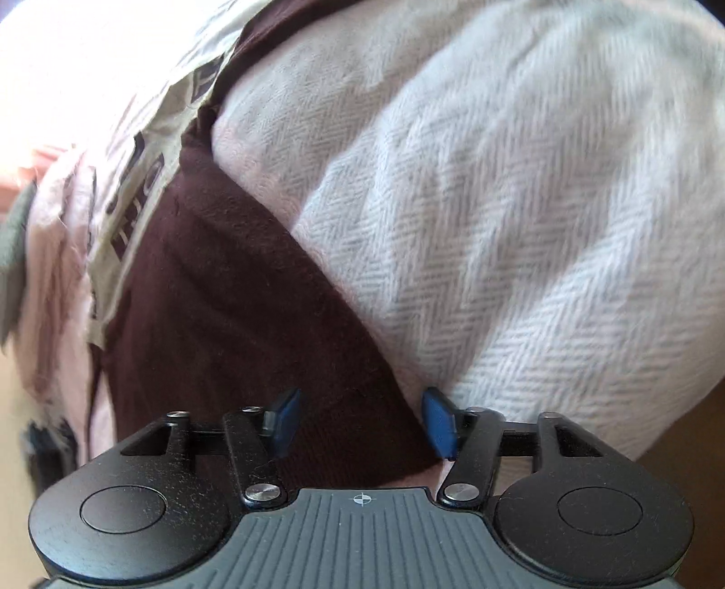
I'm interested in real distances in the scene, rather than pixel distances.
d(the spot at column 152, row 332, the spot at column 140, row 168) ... 28.3 centimetres.
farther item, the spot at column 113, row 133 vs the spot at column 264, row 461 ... The spot at column 113, row 133.
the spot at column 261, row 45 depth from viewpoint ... 19.4 centimetres.
